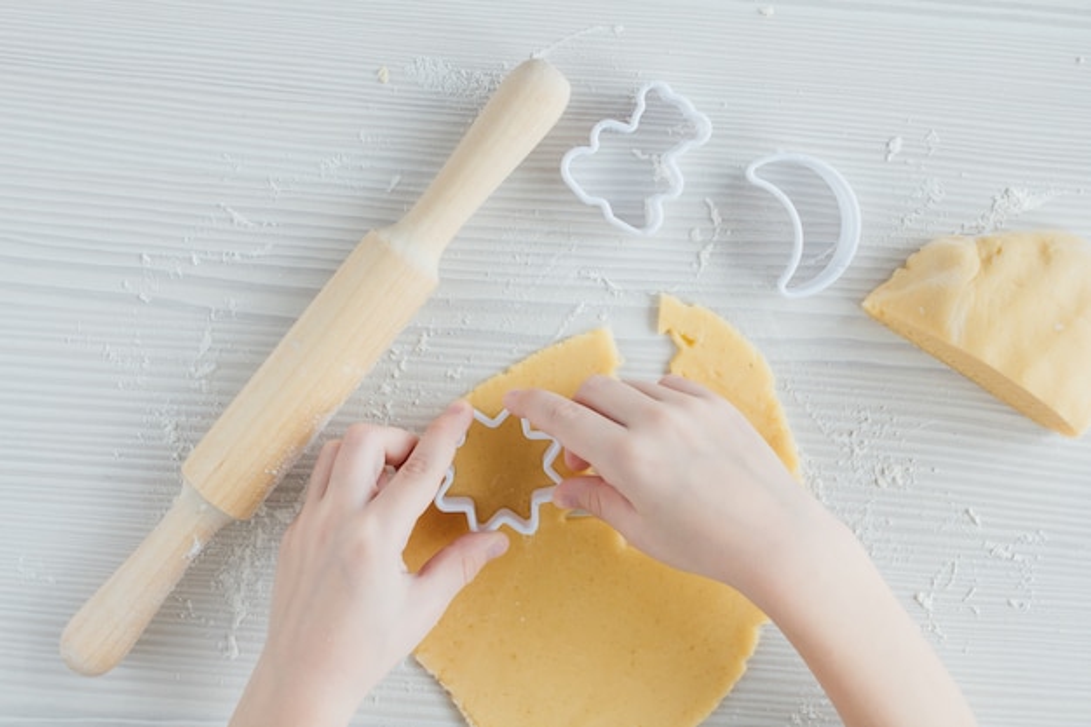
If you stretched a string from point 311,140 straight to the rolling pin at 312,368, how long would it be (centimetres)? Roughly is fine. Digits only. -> 11
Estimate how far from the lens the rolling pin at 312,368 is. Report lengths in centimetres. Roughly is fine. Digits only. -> 67
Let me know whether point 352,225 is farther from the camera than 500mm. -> Yep.
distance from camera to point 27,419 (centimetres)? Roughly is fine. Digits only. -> 71
